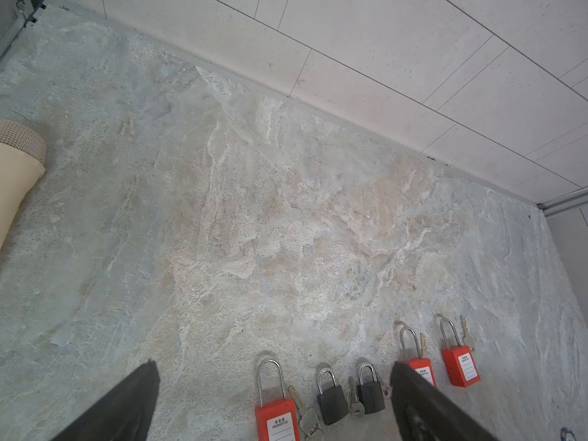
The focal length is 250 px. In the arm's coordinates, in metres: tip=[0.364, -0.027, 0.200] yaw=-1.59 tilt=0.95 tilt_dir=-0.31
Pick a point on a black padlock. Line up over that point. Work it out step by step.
Black padlock: pixel (330, 398)
Where the gripper would land: (202, 363)
Offset right in the image ≈ 0.146 m
Offset up in the image ≈ -0.036 m
Image right, in the arm's axes = (cos(yaw), sin(yaw)) = (cos(-1.59), sin(-1.59)) = (-0.019, -1.000)
Image up, in the arm's axes = (-sin(yaw), cos(yaw)) = (1.000, -0.019)
Move = offset right × image right + offset up × image up = 0.146 × (-0.019, -1.000) + (-0.036) × (1.000, -0.019) = (-0.039, -0.145) m
New position = tip + move = (0.364, -0.027) + (-0.039, -0.145) = (0.325, -0.172) m
Distance to move = √((-0.039)² + (-0.145)²) = 0.150 m
Lined up before moving (within 0.02 m)? 0.150 ≥ 0.02, so no
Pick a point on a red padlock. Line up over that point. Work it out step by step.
Red padlock: pixel (463, 372)
Where the gripper would land: (202, 363)
Offset right in the image ≈ 0.367 m
Offset up in the image ≈ -0.017 m
Image right, in the arm's axes = (cos(yaw), sin(yaw)) = (cos(-1.59), sin(-1.59)) = (-0.019, -1.000)
Image up, in the arm's axes = (-sin(yaw), cos(yaw)) = (1.000, -0.019)
Move = offset right × image right + offset up × image up = 0.367 × (-0.019, -1.000) + (-0.017) × (1.000, -0.019) = (-0.024, -0.367) m
New position = tip + move = (0.364, -0.027) + (-0.024, -0.367) = (0.340, -0.394) m
Distance to move = √((-0.024)² + (-0.367)²) = 0.368 m
Lined up before moving (within 0.02 m)? 0.368 ≥ 0.02, so no
